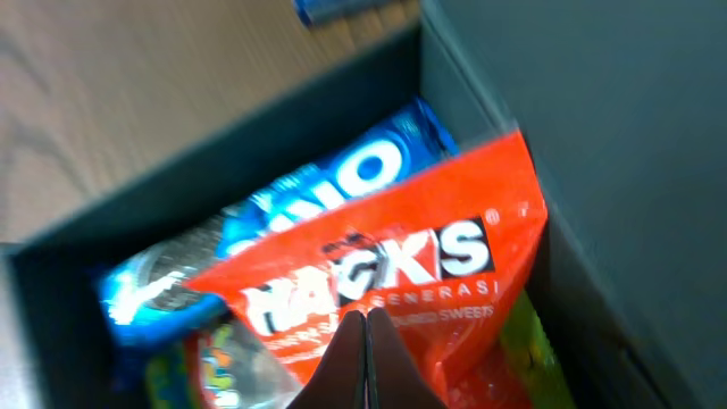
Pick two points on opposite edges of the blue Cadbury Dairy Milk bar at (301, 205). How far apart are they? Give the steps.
Physical size ≈ 16.3 cm
Edges: (112, 326), (436, 120)
Size in the image = sqrt((436 - 112)^2 + (326 - 120)^2) = 384 px
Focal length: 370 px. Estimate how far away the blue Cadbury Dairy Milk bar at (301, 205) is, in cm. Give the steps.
Distance = focal length * physical size / size in the image = 370 * 16.3 / 384 = 15.7 cm
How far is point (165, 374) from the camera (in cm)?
8.6
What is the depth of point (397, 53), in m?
0.134
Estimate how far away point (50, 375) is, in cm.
13.2
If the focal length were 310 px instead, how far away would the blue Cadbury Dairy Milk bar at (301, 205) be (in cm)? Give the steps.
Distance = focal length * physical size / size in the image = 310 * 16.3 / 384 = 13.2 cm
